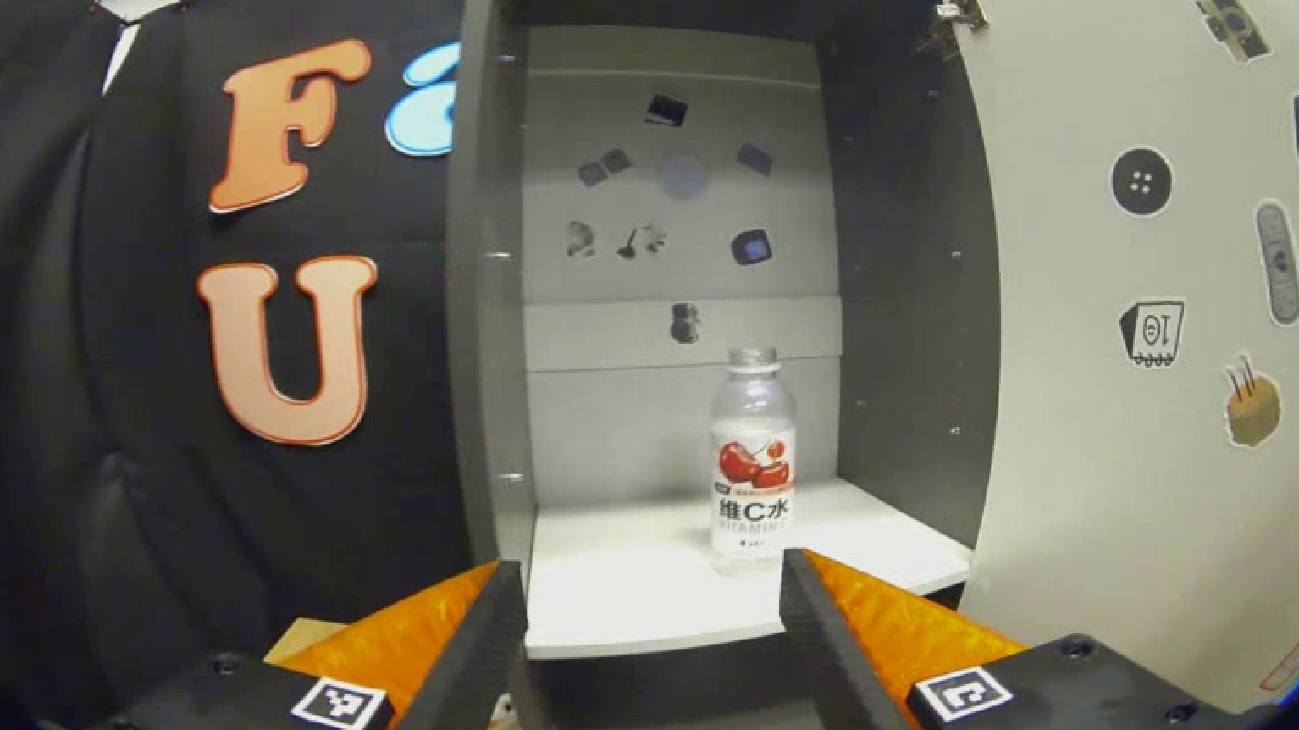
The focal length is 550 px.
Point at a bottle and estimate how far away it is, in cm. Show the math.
Location: (752, 409)
Endpoints: (712, 461), (795, 461)
Size in the image = 795 - 712 = 83 px
Actual size ≈ 6.0 cm
Distance from the camera = focal length × actual size / size in the image = 550 × 6.0 / 83 = 39.8 cm
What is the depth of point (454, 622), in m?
0.107
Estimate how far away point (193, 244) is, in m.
0.622
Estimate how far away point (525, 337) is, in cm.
54.5
